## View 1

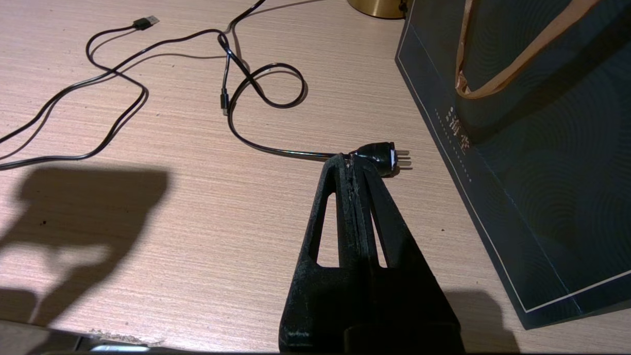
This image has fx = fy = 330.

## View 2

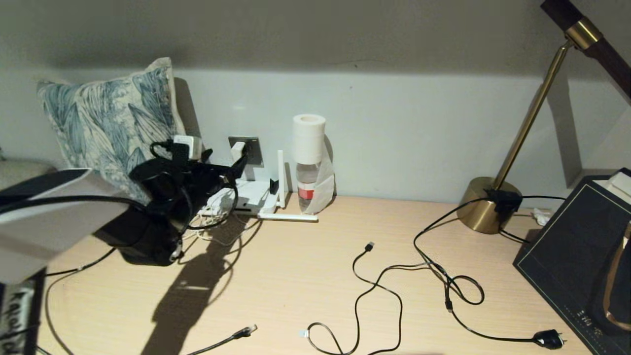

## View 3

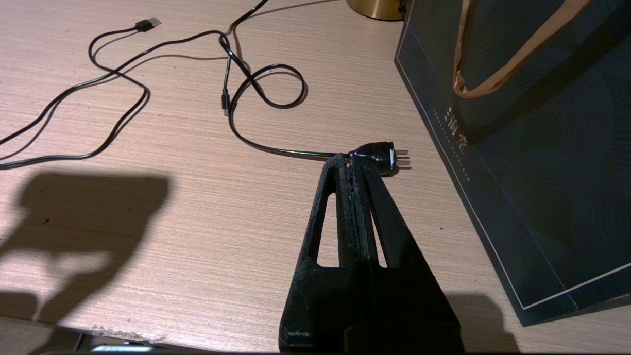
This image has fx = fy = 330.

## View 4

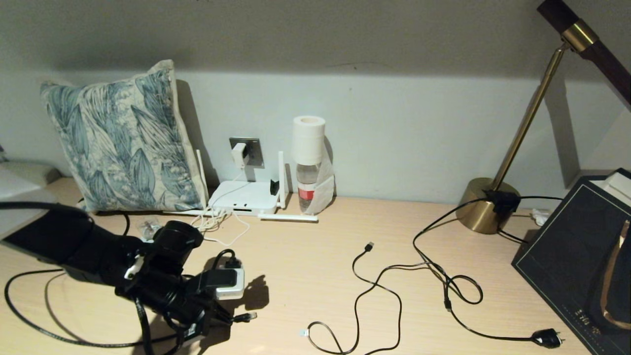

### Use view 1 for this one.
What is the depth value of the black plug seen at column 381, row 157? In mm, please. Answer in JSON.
{"result_mm": 325}

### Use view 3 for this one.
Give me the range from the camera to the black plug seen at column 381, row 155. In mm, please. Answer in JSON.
{"result_mm": 329}

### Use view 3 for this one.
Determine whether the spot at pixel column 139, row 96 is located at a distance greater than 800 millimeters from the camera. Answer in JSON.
{"result": false}

